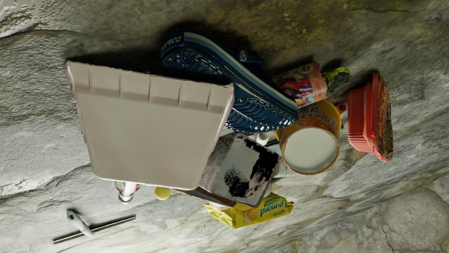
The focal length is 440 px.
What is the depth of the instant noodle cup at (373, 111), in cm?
94.3
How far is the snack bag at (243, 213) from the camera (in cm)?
135.9
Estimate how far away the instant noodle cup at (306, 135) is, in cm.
86.4
